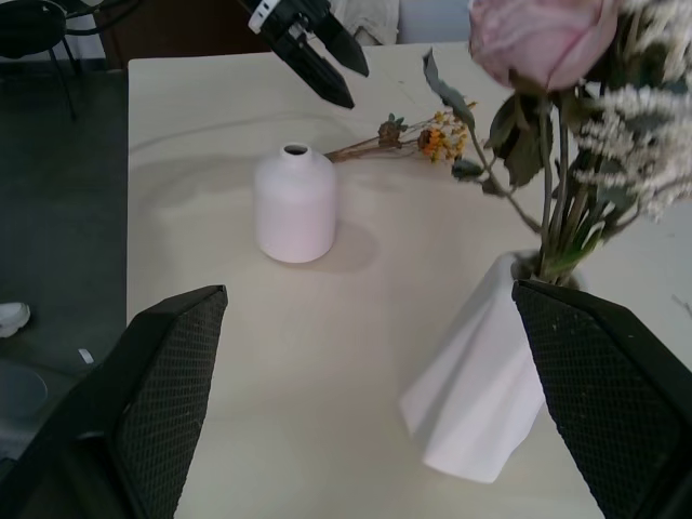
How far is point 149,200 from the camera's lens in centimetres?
45.4

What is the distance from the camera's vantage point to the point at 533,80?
13.5 cm

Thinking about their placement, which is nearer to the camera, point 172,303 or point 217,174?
point 172,303

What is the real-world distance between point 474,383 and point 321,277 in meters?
0.201

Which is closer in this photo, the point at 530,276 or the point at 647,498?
the point at 647,498

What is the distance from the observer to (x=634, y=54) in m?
0.130

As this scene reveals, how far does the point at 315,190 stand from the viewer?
0.348 metres

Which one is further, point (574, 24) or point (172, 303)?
point (574, 24)

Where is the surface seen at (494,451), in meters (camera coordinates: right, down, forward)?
(0.090, 0.112, 0.248)

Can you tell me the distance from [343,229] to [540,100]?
30.7 cm

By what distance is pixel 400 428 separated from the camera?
296mm

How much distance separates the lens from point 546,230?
7.35 inches

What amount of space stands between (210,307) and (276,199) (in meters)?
0.264

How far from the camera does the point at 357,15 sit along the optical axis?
100.1 cm

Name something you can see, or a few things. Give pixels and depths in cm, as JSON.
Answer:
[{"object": "squat vase", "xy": [293, 204], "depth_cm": 34.8}, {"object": "tall vase", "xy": [481, 399], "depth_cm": 23.0}]

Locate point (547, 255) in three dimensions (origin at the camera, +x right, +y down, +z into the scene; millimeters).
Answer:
(92, -2, 189)

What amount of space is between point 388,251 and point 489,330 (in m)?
0.222

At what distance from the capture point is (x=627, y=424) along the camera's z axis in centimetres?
6.4
